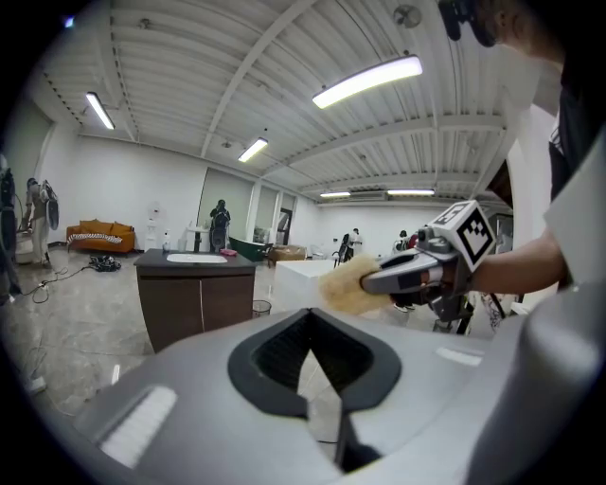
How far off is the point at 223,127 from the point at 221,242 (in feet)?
8.403

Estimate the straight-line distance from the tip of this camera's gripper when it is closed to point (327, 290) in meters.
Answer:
0.085

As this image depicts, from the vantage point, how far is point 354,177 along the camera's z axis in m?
3.847

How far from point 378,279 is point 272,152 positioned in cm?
386.2

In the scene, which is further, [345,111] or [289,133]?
[289,133]

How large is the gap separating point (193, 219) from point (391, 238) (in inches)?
241.42

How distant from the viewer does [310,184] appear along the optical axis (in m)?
5.065

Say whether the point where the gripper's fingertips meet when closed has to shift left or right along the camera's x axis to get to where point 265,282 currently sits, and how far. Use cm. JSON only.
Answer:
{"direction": "left", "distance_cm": 84.2}

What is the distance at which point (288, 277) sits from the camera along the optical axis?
1.886m

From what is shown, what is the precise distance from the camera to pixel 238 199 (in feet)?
14.067

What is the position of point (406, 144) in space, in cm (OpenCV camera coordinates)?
(181.4, -175.8, 196.8)

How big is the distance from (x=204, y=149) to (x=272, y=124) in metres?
1.946

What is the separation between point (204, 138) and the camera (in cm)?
247.1

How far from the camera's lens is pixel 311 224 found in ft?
20.095

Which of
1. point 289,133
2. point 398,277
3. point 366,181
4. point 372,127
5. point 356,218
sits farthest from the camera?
point 356,218

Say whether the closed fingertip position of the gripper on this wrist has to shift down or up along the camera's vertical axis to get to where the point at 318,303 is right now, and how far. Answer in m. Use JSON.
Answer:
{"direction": "down", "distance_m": 0.759}

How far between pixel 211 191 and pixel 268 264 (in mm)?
2787

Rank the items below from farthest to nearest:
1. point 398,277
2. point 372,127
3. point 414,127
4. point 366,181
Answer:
point 366,181 → point 372,127 → point 414,127 → point 398,277

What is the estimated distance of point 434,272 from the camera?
0.138 m

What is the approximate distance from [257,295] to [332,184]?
3965 mm

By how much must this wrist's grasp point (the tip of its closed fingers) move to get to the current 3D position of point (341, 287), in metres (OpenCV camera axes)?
(0.040, 0.010, 0.078)

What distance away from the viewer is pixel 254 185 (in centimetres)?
458.4

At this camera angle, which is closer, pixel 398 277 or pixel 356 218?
pixel 398 277

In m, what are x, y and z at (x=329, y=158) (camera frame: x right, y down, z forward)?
(0.543, -1.983, 3.112)

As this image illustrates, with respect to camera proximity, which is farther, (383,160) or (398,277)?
(383,160)

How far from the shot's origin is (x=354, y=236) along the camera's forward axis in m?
4.937

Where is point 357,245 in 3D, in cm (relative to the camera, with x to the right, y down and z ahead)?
(193.3, 16.3, 521.8)
